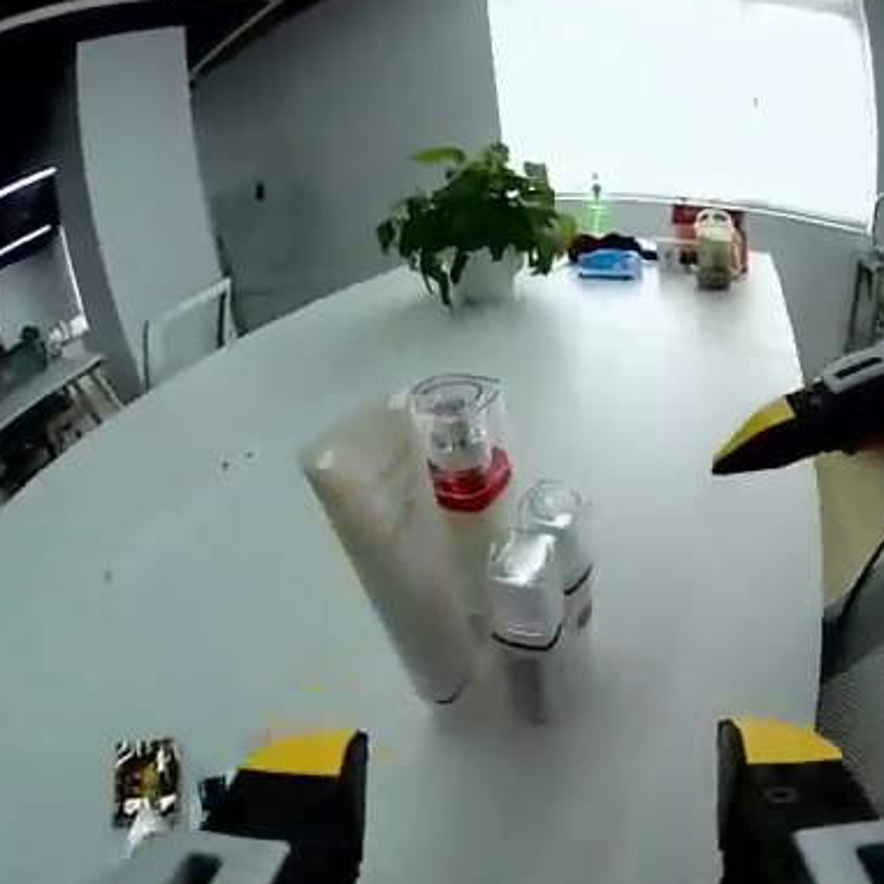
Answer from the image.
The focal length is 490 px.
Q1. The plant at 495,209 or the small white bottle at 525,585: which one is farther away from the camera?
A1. the plant

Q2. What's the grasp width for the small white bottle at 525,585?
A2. 3.0 cm

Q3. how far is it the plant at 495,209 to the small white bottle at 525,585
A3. 82.2 cm

